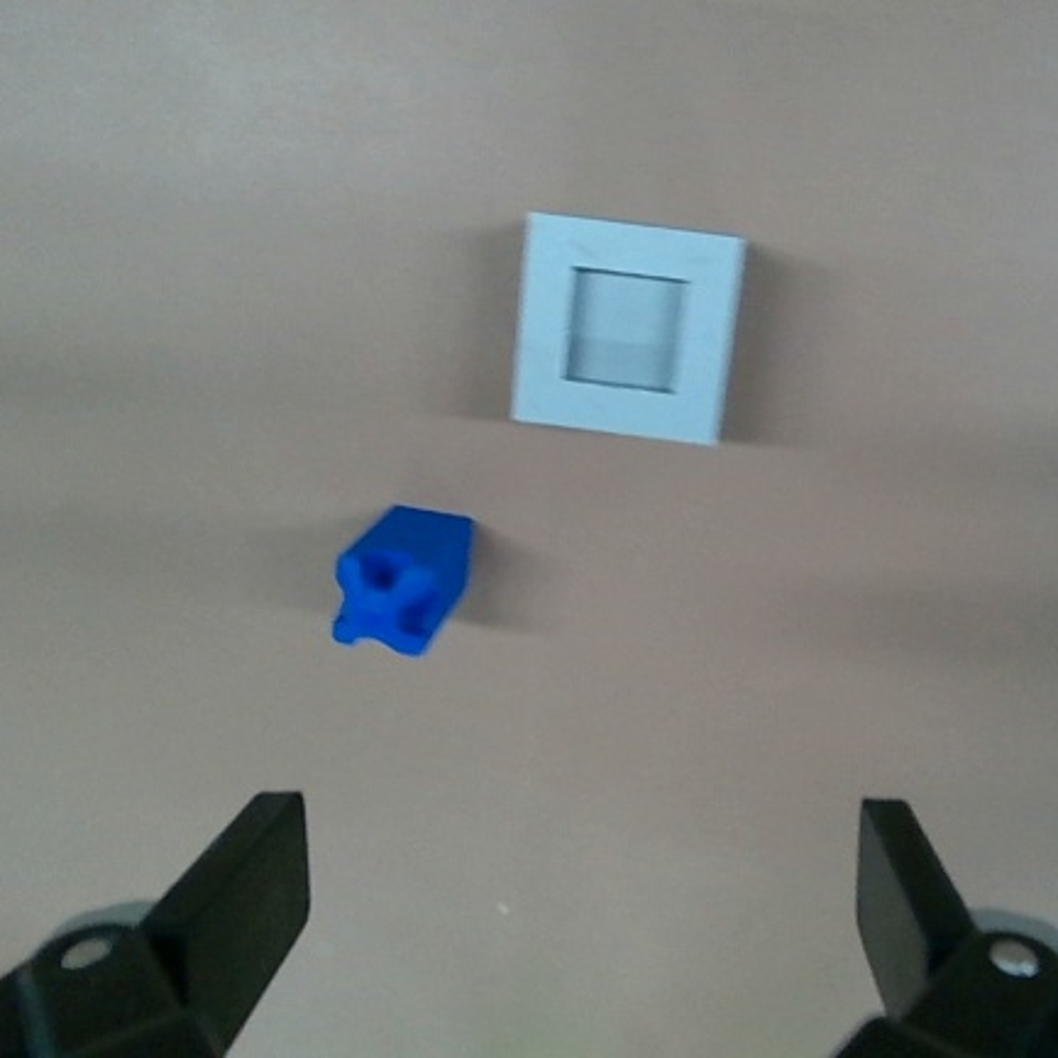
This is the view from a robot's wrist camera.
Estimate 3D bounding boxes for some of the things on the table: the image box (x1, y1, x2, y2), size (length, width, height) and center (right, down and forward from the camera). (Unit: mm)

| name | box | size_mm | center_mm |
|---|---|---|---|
| blue plastic block | [332, 506, 474, 655] | [52, 45, 87] | [-58, 20, 489] |

